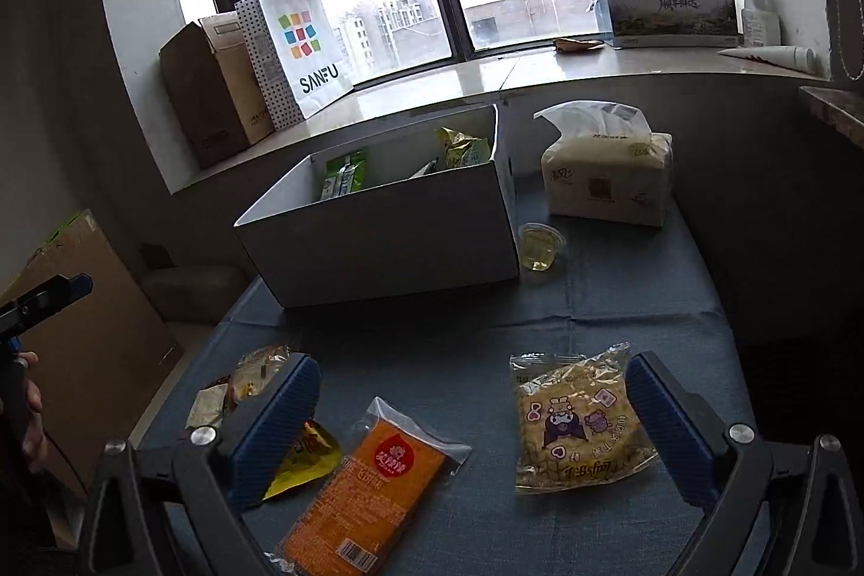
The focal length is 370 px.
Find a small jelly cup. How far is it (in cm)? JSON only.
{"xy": [540, 245], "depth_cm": 34.5}
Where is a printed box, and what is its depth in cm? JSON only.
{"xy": [670, 14], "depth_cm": 56.2}
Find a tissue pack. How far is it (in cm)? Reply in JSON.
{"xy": [607, 172], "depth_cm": 34.6}
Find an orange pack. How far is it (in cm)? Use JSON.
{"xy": [362, 489], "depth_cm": 18.8}
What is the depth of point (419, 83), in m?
0.748
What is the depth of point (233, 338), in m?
0.379
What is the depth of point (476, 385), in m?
0.261
